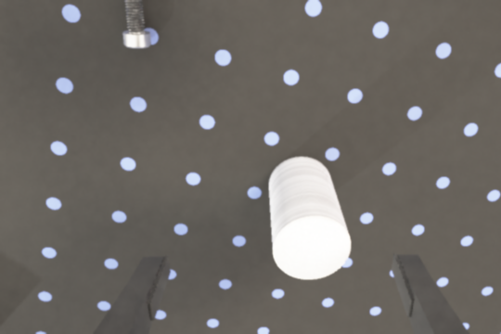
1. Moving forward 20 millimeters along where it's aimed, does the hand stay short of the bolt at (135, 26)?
yes
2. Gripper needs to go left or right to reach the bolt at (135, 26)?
left
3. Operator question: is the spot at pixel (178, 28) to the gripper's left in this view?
yes
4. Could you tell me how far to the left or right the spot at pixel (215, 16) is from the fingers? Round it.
left 2 centimeters
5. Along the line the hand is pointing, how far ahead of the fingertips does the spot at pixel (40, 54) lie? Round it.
5 centimeters
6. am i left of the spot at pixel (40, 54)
no
